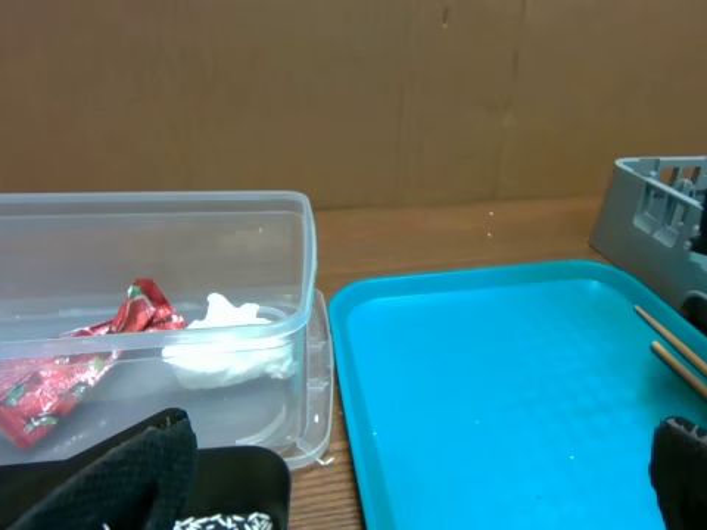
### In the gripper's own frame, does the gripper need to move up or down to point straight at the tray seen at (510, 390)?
down

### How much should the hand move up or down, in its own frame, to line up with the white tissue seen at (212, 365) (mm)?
down by 81 mm

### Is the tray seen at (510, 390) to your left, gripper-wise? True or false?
false

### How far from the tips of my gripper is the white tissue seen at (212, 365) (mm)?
185 mm

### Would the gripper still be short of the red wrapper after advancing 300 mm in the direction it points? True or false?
false

